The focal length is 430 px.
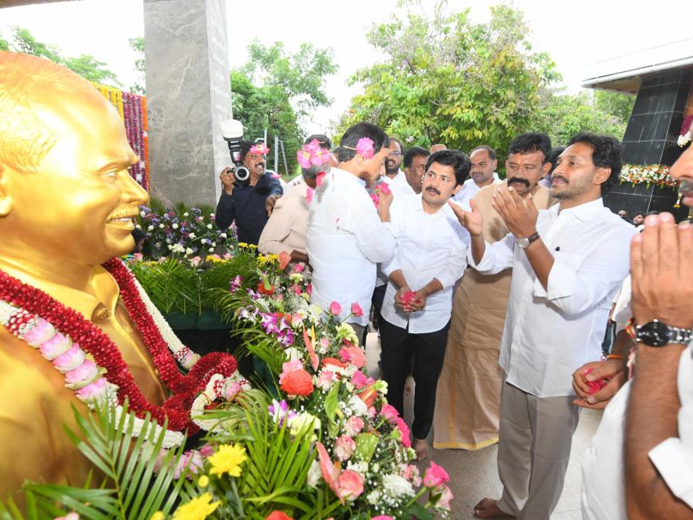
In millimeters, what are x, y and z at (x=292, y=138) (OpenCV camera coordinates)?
(-3358, -7457, 26121)

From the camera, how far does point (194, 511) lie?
88 cm

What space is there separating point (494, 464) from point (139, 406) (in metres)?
3.12

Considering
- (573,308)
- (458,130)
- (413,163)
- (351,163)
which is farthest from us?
(458,130)

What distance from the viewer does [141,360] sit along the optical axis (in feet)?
4.36

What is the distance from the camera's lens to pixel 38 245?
1.04 m

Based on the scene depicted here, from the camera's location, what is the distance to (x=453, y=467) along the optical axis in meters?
3.42

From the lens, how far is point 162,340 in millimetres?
1569

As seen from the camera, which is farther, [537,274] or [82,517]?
[537,274]

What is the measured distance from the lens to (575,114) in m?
23.0

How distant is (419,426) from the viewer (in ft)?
11.4

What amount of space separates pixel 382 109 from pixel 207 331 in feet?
36.9

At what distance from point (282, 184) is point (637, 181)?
27.9 ft

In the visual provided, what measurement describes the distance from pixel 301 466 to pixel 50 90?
3.88ft

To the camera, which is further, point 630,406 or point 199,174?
point 199,174

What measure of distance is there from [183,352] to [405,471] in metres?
0.98

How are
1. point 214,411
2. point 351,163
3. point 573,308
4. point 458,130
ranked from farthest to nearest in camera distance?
1. point 458,130
2. point 351,163
3. point 573,308
4. point 214,411

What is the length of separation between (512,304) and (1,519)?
2.53m

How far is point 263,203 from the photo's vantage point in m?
5.01

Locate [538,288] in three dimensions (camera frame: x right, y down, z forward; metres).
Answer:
(1.00, 0.15, 2.28)

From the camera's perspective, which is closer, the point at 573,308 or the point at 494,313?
the point at 573,308

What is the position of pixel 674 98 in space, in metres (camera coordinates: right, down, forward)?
(7.09, -3.49, 9.59)

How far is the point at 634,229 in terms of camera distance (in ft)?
7.40
